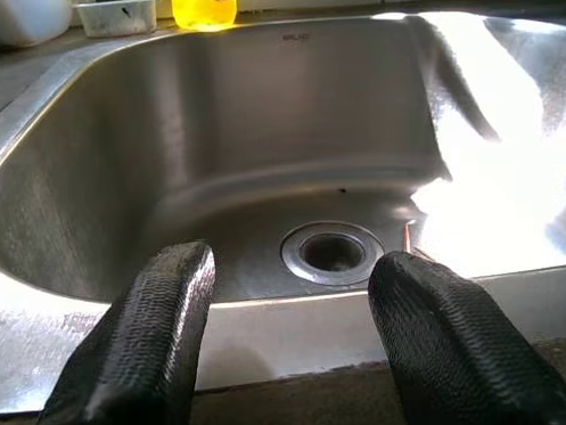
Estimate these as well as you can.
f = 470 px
(1) how far away is the spot at (x=70, y=31) from the camera in this shot
Reply in plain English.
Solution: The camera sees the spot at (x=70, y=31) at a depth of 48.1 cm.
(2) how far away is the spot at (x=180, y=201) from the camera in this shot
Reply in plain English.
Solution: The camera sees the spot at (x=180, y=201) at a depth of 50.1 cm.
(3) how far away is the spot at (x=452, y=139) from the camera in this shot
Reply in plain English.
Solution: The camera sees the spot at (x=452, y=139) at a depth of 52.7 cm.
